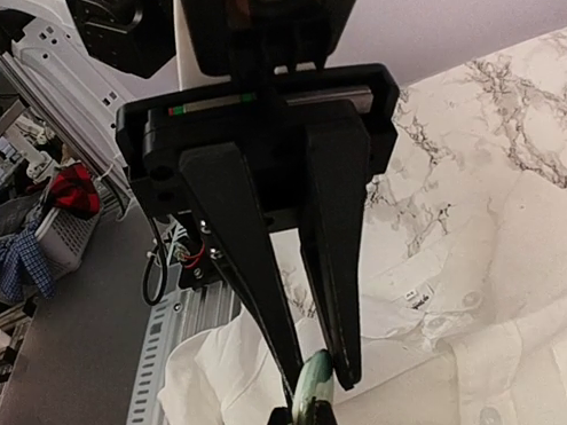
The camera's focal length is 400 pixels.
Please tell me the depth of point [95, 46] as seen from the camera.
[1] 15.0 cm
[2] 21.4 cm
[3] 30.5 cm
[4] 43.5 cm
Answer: [2]
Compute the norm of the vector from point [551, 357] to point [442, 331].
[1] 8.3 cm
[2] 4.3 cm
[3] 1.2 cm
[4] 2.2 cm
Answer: [1]
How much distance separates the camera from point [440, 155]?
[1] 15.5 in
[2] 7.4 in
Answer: [1]
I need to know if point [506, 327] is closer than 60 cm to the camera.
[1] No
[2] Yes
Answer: [2]
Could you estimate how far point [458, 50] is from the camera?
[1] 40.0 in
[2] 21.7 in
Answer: [2]
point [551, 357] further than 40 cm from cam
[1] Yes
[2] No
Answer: [2]
